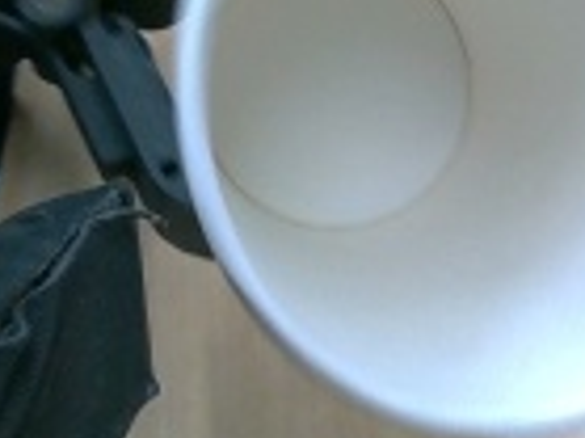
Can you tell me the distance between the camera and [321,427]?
246 millimetres

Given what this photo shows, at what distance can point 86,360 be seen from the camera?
8.5 centimetres

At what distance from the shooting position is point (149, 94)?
0.505ft

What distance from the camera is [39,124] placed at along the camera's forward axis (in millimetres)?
380

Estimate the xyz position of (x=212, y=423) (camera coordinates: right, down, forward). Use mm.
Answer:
(-20, 54, 256)

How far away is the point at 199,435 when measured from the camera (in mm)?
254

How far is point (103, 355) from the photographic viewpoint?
88 mm

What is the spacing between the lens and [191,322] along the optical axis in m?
0.284

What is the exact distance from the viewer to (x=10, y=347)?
7.3cm

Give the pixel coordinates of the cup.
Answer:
[498,82]
